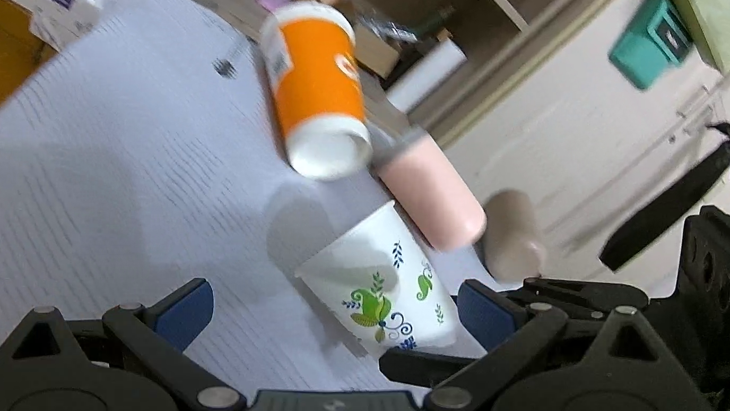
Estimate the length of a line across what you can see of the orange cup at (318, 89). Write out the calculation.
True size ≈ 6.6 cm
Edges: (275, 100), (358, 80)
Apparent size = √((358 - 275)² + (100 - 80)²) = 85 px
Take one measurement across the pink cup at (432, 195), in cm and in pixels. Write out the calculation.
True size ≈ 5.9 cm
Edges: (408, 214), (459, 175)
Apparent size = √((459 - 408)² + (214 - 175)²) = 64 px
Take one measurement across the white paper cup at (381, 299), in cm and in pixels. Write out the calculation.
True size ≈ 5.1 cm
Edges: (344, 326), (430, 265)
Apparent size = √((430 - 344)² + (326 - 265)²) = 105 px
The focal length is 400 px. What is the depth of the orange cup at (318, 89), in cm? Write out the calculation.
Distance = focal length × true size / apparent size = 400 × 6.6 / 85 = 31.1 cm
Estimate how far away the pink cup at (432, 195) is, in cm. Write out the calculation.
Distance = focal length × true size / apparent size = 400 × 5.9 / 64 = 36.9 cm
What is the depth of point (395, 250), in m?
0.178
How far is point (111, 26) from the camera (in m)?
0.246
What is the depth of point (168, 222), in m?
0.194
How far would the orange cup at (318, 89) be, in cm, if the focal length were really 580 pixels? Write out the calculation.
Distance = focal length × true size / apparent size = 580 × 6.6 / 85 = 45.0 cm
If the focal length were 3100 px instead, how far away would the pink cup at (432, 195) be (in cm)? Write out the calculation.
Distance = focal length × true size / apparent size = 3100 × 5.9 / 64 = 285.8 cm
